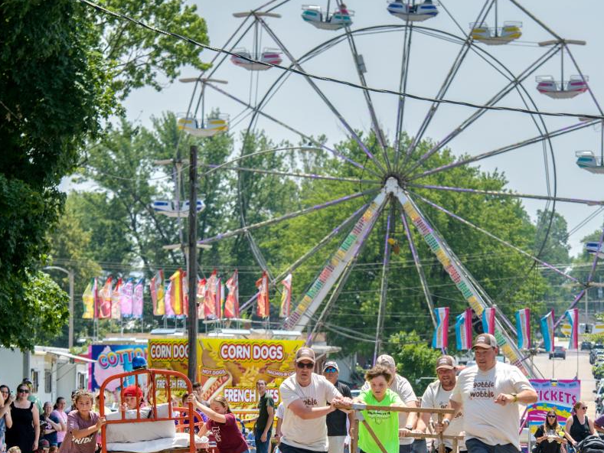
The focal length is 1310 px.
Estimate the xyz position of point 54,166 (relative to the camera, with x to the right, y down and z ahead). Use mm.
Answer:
(-4814, -1171, 25470)

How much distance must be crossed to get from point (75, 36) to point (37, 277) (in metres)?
5.42

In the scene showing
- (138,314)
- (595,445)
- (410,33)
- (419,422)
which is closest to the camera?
(419,422)

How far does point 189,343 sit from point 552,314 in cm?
2464

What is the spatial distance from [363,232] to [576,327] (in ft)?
46.7

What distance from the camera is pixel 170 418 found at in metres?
14.3

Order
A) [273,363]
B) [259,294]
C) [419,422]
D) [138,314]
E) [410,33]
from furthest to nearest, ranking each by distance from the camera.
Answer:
[138,314] > [259,294] > [410,33] > [273,363] > [419,422]

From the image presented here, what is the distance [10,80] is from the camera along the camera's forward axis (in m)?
25.1

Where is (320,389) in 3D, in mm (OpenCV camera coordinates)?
(169, 1499, 12068)

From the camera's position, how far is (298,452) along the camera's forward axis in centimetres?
1214

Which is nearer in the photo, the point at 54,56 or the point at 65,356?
the point at 54,56

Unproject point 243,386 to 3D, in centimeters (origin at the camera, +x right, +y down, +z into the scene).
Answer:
(-139, 381, 3126)

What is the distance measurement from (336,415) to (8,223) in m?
7.94

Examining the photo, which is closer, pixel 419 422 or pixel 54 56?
pixel 419 422

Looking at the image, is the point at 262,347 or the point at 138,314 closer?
the point at 262,347

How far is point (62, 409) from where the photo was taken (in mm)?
25719

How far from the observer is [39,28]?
79.9 feet

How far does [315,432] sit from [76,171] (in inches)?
714

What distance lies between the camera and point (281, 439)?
12473 millimetres

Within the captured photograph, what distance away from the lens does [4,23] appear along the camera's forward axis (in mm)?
24268

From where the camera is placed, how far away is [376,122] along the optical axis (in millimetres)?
43074

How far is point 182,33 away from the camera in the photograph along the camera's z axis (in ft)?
138

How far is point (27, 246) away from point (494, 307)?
20.5 meters
